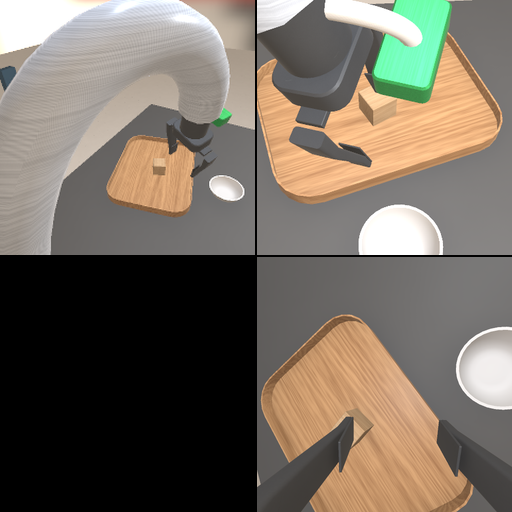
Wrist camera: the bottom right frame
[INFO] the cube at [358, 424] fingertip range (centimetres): 6
